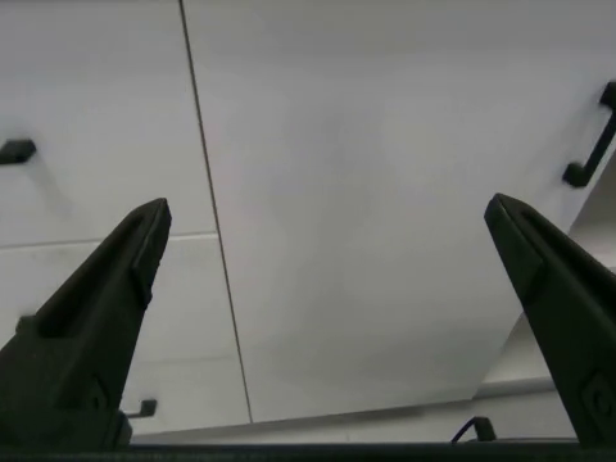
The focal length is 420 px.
Query: the surface at 263,353 further from lens than the surface at 54,93
Answer yes or no.
Result: yes
Query: depth check: the surface at 603,176 beyond the surface at 368,144? Answer yes or no.
Result: yes
Query: What's the distance to the surface at 230,191 from the camera position? Answer in a sentence.
Result: The distance from the camera to the surface at 230,191 is 39.1 centimetres.
Query: Assess if the surface at 256,102 is at a larger distance from the camera than the surface at 510,426. Answer yes or no.
Result: no
Query: How far do you reckon the surface at 603,176 is from the surface at 256,102? Answer in a sentence.
Result: The direct distance between the surface at 603,176 and the surface at 256,102 works out to 68.0 centimetres.
